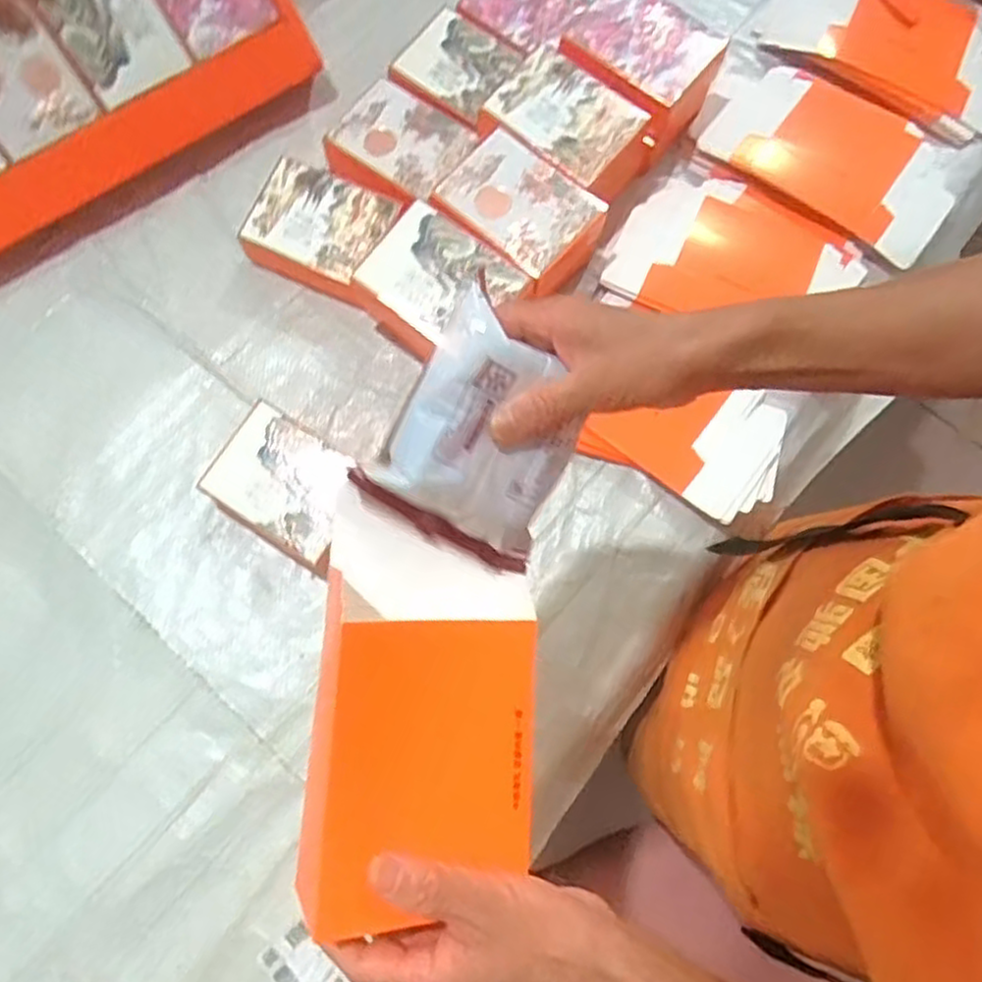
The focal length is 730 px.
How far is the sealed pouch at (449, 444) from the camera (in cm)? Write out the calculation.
Opposite edges: (542, 351), (425, 535)
True size ≈ 10.6 cm
Apparent size = √((542 - 425)² + (535 - 351)²) = 218 px
Depth = focal length × true size / apparent size = 730 × 10.6 / 218 = 35.5 cm
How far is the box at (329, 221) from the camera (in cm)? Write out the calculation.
Opposite edges: (255, 200), (369, 254)
True size ≈ 12.5 cm
Apparent size = √((369 - 255)² + (254 - 200)²) = 126 px
Depth = focal length × true size / apparent size = 730 × 12.5 / 126 = 72.4 cm
